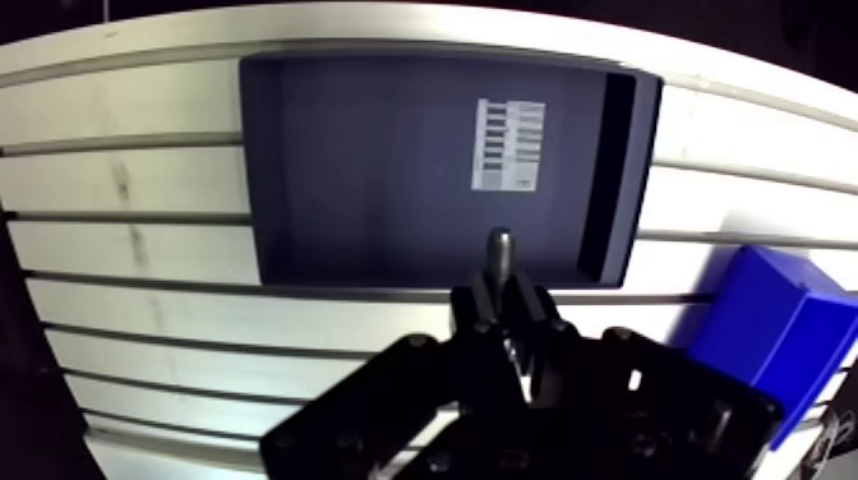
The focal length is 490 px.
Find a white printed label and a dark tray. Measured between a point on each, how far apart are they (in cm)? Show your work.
White printed label: at (508, 144), depth ≈ 25.4 cm
Dark tray: at (359, 166), depth ≈ 25.9 cm
Gap in the image plane ≈ 8.0 cm
Depth gap = 25.9 - 25.4 = 0.5 cm
Distance = √(gap in the image plane² + depth gap²) = √(8.0² + 0.5²) = 8.0 cm
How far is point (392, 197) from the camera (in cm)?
26.8
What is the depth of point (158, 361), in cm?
33.4
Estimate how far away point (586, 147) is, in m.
0.254
